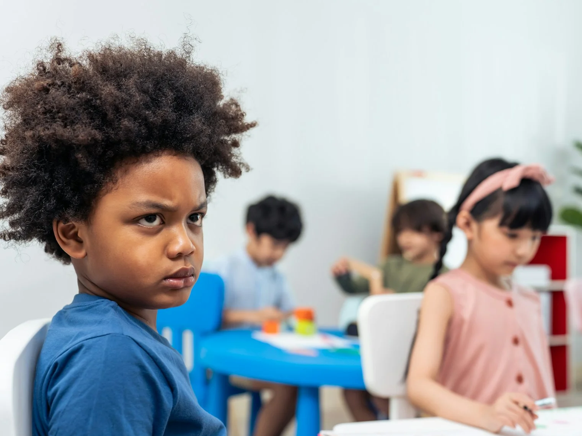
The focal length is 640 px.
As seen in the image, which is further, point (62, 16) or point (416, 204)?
point (416, 204)

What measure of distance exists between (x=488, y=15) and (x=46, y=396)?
4388mm

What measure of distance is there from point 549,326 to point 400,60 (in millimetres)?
2021

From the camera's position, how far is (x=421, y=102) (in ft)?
13.7

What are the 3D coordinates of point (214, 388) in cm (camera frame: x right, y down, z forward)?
(-28, 63, 238)

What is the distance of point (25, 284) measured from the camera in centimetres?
163

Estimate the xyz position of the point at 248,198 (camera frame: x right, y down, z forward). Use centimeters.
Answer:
(-23, -11, 348)

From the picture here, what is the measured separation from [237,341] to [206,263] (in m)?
0.79

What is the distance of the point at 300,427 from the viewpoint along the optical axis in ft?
6.35

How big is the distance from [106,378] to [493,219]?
1.05m

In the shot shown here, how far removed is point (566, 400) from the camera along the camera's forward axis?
13.2ft

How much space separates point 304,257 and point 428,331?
2334 millimetres

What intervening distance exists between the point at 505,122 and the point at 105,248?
4.26 metres

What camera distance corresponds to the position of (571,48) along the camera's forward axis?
4.89m

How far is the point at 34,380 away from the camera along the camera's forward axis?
29.4 inches

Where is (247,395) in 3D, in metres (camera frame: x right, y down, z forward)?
(-0.23, 0.94, 3.40)

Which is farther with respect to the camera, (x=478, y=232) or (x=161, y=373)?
(x=478, y=232)

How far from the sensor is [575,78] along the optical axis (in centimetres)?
493

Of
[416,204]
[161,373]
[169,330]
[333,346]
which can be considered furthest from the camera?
[416,204]

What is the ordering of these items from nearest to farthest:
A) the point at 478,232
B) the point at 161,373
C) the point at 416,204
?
1. the point at 161,373
2. the point at 478,232
3. the point at 416,204

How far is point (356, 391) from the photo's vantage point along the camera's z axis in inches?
105

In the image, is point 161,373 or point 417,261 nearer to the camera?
point 161,373

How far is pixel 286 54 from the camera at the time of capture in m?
3.60
